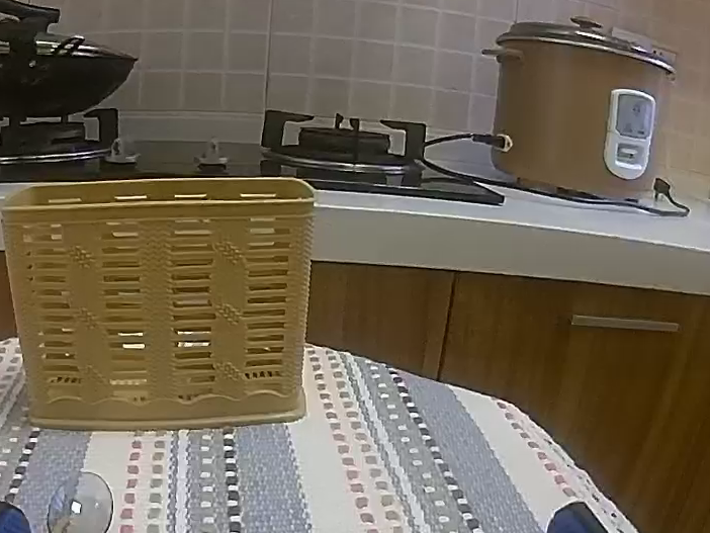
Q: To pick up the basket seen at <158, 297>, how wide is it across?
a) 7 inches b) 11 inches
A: a) 7 inches
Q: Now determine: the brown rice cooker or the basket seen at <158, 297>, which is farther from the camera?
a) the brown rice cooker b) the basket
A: a) the brown rice cooker
